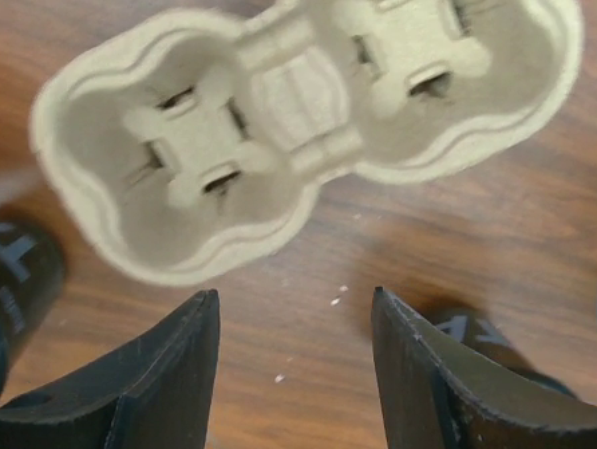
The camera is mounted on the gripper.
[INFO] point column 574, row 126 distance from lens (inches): 11
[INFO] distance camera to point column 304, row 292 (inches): 12
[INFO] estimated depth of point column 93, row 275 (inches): 12
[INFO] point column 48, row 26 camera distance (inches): 10
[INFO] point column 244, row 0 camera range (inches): 10
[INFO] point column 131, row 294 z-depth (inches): 12
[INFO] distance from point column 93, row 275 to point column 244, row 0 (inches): 7
